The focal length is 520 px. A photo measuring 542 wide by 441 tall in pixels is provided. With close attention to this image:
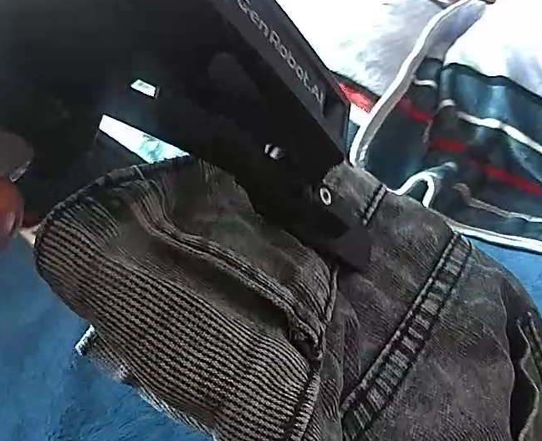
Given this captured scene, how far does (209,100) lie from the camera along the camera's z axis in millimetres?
114

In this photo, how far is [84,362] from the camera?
0.263 m

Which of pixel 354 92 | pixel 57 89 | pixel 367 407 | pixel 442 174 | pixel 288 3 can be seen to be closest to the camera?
pixel 57 89

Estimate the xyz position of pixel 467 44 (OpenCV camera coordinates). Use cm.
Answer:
(18.0, -17.5, 44.5)

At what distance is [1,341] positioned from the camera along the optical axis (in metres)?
0.278

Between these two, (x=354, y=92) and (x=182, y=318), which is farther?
(x=354, y=92)

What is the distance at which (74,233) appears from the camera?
0.320 ft

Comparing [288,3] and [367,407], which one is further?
[288,3]

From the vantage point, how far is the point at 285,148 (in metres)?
0.127

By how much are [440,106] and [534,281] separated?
0.566 ft

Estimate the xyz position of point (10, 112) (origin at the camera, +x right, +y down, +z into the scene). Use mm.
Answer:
(-48, -23, 87)

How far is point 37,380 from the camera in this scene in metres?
0.251

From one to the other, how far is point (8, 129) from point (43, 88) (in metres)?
0.010

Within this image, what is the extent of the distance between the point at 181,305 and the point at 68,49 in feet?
0.177

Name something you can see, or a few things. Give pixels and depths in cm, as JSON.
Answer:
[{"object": "pants", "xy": [460, 385], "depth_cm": 14.2}]

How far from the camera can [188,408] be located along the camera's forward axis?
3.76 inches

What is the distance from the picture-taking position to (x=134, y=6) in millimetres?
81

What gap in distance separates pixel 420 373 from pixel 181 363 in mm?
79
